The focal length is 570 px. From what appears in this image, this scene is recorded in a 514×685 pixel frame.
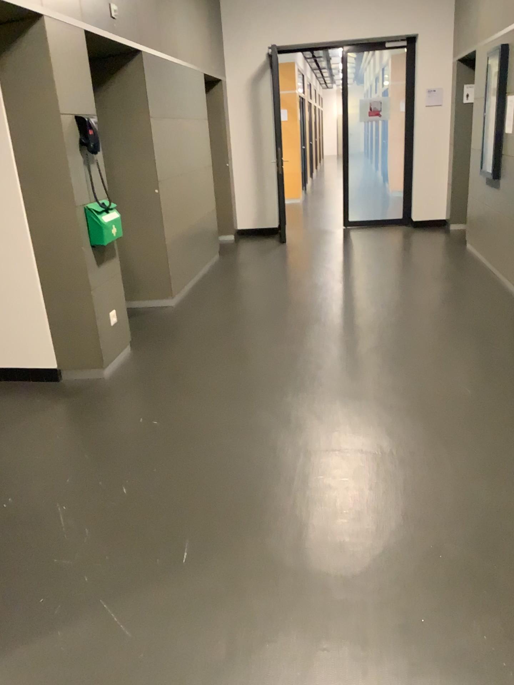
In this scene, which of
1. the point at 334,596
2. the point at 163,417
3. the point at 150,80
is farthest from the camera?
the point at 150,80

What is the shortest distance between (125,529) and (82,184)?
2.09 m

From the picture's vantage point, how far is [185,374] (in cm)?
362

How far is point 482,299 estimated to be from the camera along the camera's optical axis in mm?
4629

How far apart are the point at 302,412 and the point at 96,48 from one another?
3.35 meters

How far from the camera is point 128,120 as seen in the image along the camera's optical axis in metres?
4.65

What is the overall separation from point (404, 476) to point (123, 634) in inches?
50.5

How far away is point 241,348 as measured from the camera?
157 inches

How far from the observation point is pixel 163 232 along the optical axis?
16.1 feet

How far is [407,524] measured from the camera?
7.02ft

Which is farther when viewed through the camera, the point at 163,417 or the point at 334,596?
the point at 163,417

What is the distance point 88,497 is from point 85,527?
200 millimetres

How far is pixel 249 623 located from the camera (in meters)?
1.75

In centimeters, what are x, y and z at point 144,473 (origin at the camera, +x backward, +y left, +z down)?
(-259, 50, 63)

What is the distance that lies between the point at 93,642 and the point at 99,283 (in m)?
2.37

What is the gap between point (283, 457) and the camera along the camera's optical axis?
2641 millimetres

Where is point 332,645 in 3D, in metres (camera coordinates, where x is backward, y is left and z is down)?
(-1.67, -0.22, 0.91)

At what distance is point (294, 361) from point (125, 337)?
1.24 meters

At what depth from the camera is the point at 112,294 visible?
3.84 m

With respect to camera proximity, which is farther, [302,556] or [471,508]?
[471,508]

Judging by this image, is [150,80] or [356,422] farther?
[150,80]

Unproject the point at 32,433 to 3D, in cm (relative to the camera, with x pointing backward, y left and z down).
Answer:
(-302, 119, 52)

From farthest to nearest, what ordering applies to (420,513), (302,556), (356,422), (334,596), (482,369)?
(482,369) → (356,422) → (420,513) → (302,556) → (334,596)
